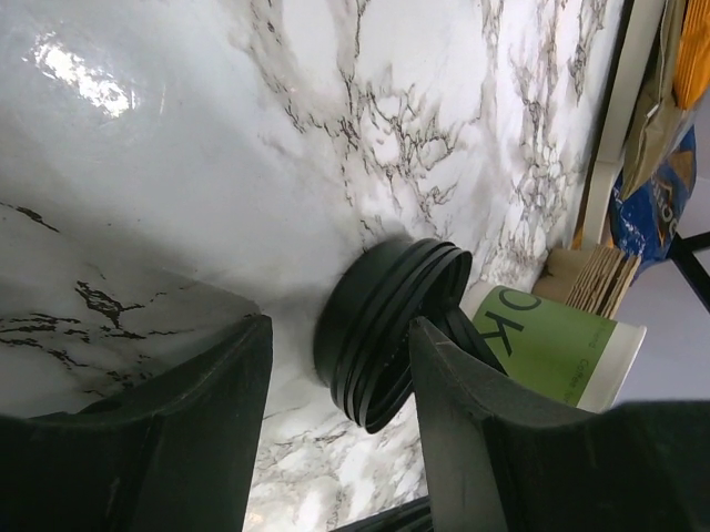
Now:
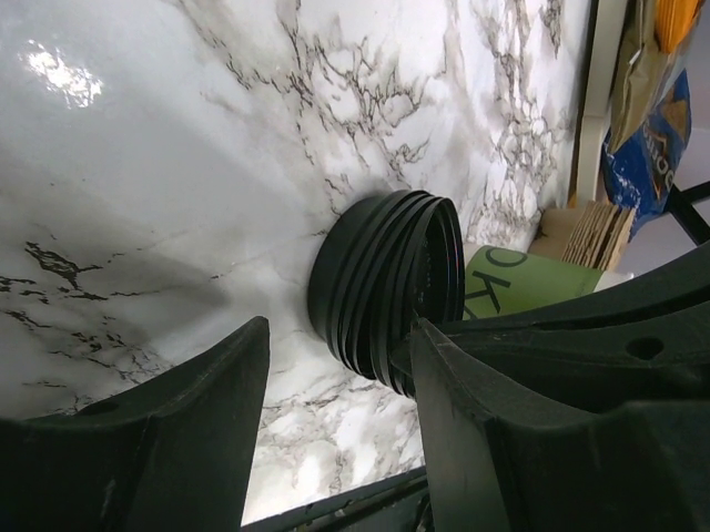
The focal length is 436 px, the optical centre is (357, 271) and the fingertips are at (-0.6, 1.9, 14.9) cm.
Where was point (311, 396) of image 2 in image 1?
[321, 432]
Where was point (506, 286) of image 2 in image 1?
[519, 329]
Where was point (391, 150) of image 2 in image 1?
[422, 192]
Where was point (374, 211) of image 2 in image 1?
[401, 257]
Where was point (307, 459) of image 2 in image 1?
[310, 495]
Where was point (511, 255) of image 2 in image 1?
[525, 298]
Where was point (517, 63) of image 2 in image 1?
[543, 110]
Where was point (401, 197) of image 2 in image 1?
[428, 249]
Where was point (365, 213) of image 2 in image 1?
[393, 258]
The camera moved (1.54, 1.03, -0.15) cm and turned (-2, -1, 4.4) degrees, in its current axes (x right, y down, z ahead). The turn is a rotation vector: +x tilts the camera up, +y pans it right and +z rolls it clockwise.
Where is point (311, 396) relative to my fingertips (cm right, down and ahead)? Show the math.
Match in image 1: (321, 432)
Lens distortion: small
Without the rotation = (321, 432) rotated by (2, 1, -4.4) degrees = (341, 417)
Parallax in x = 341 - 311 = 30 px
Pixels from centre = 341 - 357 = -16 px
Depth = (focal length * move right - pixels from centre * move ahead) / parallax = (436 * 1.54 - (-16) * (-0.15)) / 30 = (671.44 - 2.4) / 30 = 669.04 / 30 = 22.3 cm
Right of the camera = (x - centre x) * depth / focal length = (311 - 357) * 22.3 / 436 = -2.4 cm
Down from the camera = (y - centre y) * depth / focal length = (396 - 271) * 22.3 / 436 = 6.4 cm
Offset = (right, down, depth) - fingertips = (-2.4, 6.4, 22.3) - (-0.6, 1.9, 14.9) = (-1.8, 4.5, 7.4) cm
Between the fingers? no
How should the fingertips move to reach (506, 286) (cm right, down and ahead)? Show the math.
Match in image 1: (519, 329)
Lens distortion: small
Without the rotation = (519, 329) rotated by (2, 1, -4.4) degrees = (531, 301)
Parallax in x = 531 - 506 = 25 px
Pixels from centre = 531 - 357 = 174 px
Depth = (focal length * move right - pixels from centre * move ahead) / parallax = (436 * 1.54 - 174 * (-0.15)) / 25 = (671.44 - (-26.1)) / 25 = 697.54 / 25 = 27.9 cm
Right of the camera = (x - centre x) * depth / focal length = (506 - 357) * 27.9 / 436 = 9.5 cm
Down from the camera = (y - centre y) * depth / focal length = (286 - 271) * 27.9 / 436 = 1.0 cm
Offset = (right, down, depth) - fingertips = (9.5, 1.0, 27.9) - (-0.6, 1.9, 14.9) = (10.1, -0.9, 13.0) cm
Between the fingers? no
